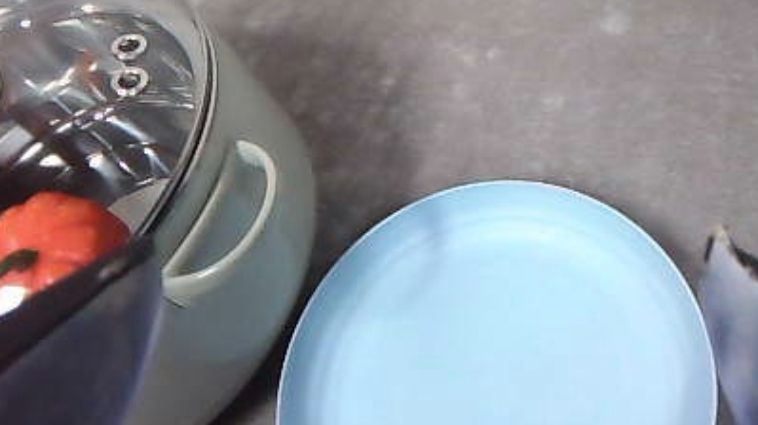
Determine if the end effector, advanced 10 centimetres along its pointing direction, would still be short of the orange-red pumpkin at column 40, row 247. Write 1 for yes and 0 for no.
1
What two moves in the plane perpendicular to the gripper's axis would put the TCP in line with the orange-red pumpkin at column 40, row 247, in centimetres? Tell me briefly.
The gripper should go 18.1 centimetres left and 13.8 centimetres down.
